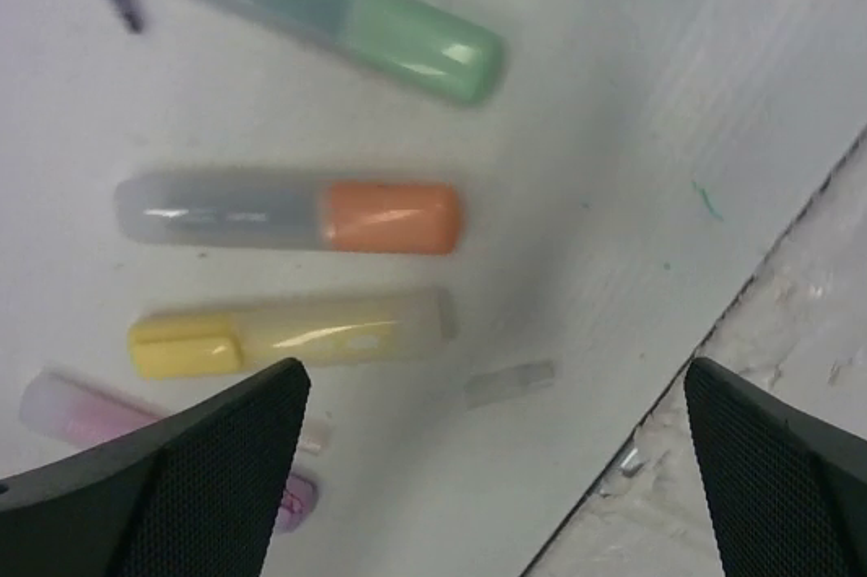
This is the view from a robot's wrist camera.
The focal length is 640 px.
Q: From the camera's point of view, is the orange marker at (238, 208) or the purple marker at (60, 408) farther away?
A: The purple marker
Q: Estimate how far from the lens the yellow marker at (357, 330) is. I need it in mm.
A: 227 mm
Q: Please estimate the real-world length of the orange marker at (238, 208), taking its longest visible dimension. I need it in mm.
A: 120 mm
